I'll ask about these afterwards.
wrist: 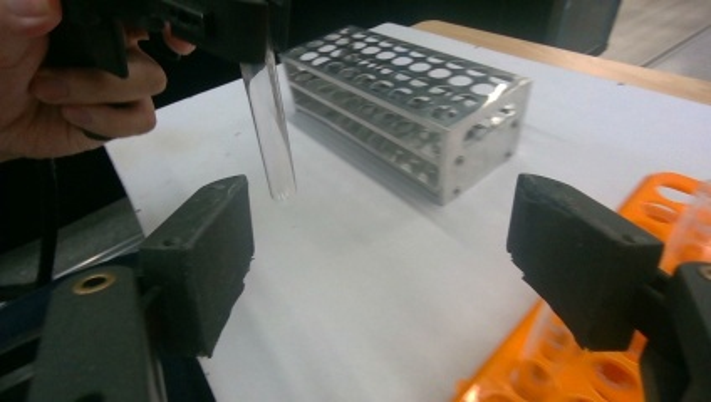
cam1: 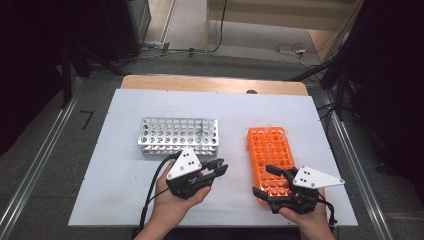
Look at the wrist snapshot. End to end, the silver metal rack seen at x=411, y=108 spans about 25.5 cm.
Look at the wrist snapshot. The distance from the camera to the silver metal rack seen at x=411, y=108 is 28.1 cm.
